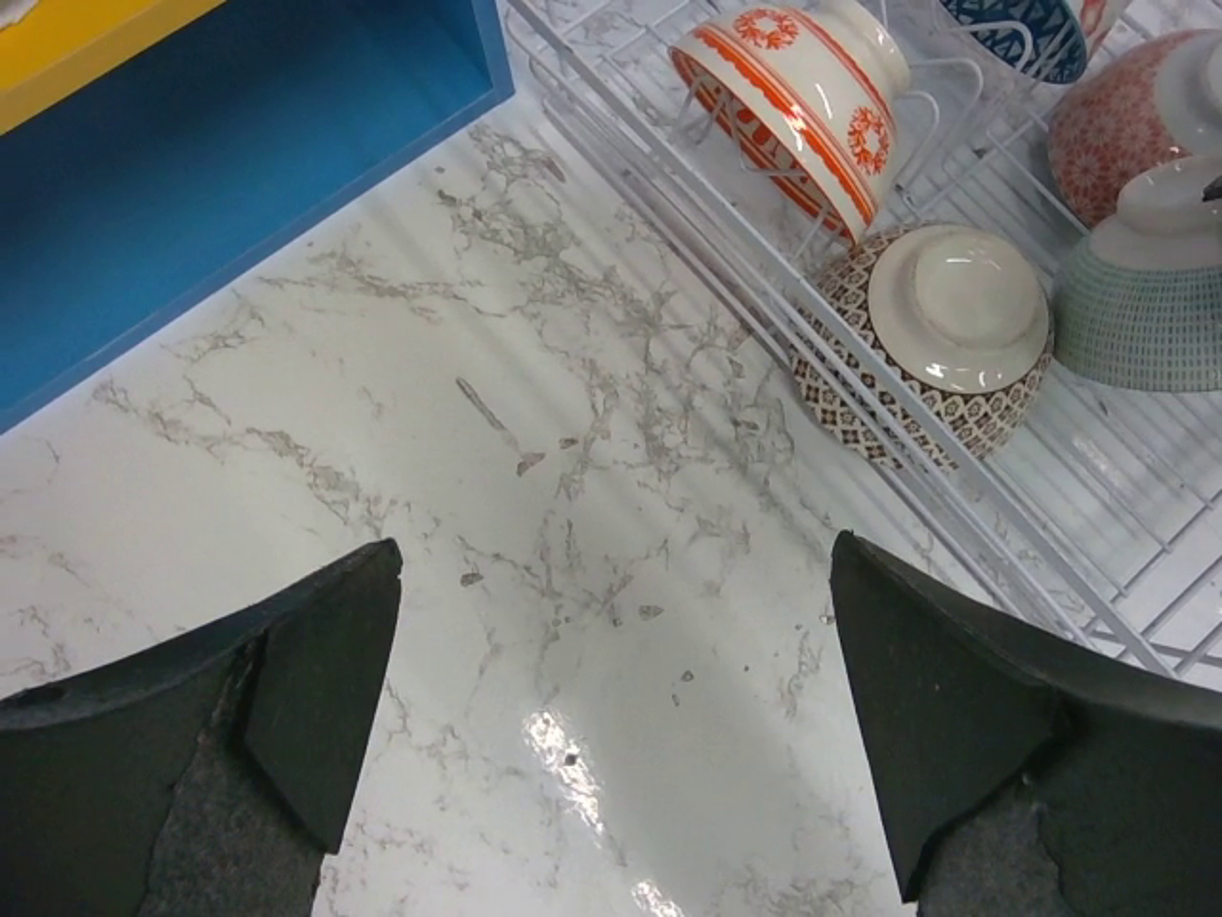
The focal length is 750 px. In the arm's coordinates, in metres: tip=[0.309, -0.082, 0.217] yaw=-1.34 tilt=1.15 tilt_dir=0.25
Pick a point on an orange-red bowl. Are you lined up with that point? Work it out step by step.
Orange-red bowl: pixel (793, 86)
Where the gripper would land if lowered vertically: (640, 618)
Error right in the image: about 0.059 m
Error up in the image: about 0.176 m
Image right, in the arm's axes = (cos(yaw), sin(yaw)) = (cos(-1.34), sin(-1.34)) = (0.229, -0.973)
Image up, in the arm's axes = (-sin(yaw), cos(yaw)) = (0.973, 0.229)
Move = error right * image right + error up * image up = 0.059 * (0.229, -0.973) + 0.176 * (0.973, 0.229) = (0.185, -0.017) m
New position = tip + move = (0.309, -0.082) + (0.185, -0.017) = (0.494, -0.099) m
Distance to move = sqrt(0.185^2 + (-0.017)^2) = 0.186 m
Lined up (within 0.02 m)? 0.186 >= 0.02, so no
